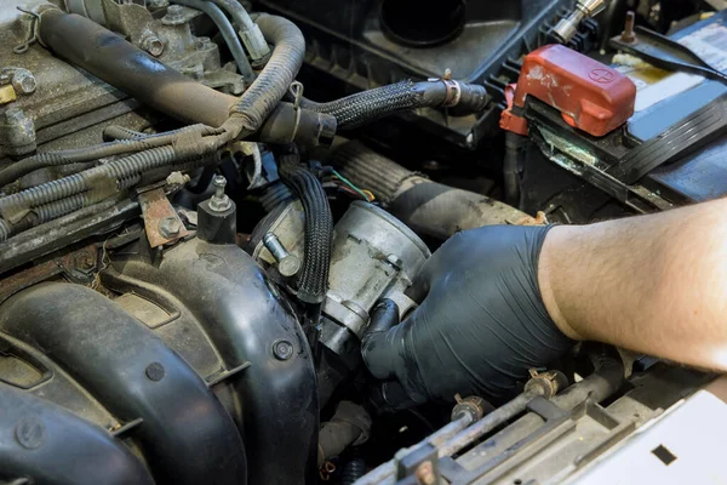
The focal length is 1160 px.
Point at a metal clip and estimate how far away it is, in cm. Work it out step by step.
Location: (296, 104)
Edge pixels: (291, 142), (297, 81)
Size in the image = √((297 − 291)² + (142 − 81)²) = 61 px
Actual size ≈ 4.0 cm
Distance = focal length × actual size ÷ size in the image = 1160 × 4.0 ÷ 61 = 76.1 cm
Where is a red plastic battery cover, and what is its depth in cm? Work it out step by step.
Location: (571, 91)
Edge pixels: (508, 86), (635, 100)
Size in the image = √((635 − 508)² + (100 − 86)²) = 128 px
Actual size ≈ 8.7 cm
Distance = focal length × actual size ÷ size in the image = 1160 × 8.7 ÷ 128 = 78.8 cm
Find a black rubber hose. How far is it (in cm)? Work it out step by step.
Location: (401, 102)
Edge pixels: (290, 97), (486, 92)
Size in the image = √((486 − 290)² + (97 − 92)²) = 196 px
Actual size ≈ 13.4 cm
Distance = focal length × actual size ÷ size in the image = 1160 × 13.4 ÷ 196 = 79.3 cm
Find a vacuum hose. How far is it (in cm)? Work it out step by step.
Location: (421, 195)
Edge pixels: (333, 159), (520, 220)
Size in the image = √((520 − 333)² + (220 − 159)²) = 197 px
Actual size ≈ 14.7 cm
Distance = focal length × actual size ÷ size in the image = 1160 × 14.7 ÷ 197 = 86.6 cm
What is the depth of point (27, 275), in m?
0.679
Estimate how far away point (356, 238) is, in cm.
79.0
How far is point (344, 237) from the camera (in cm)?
79.5
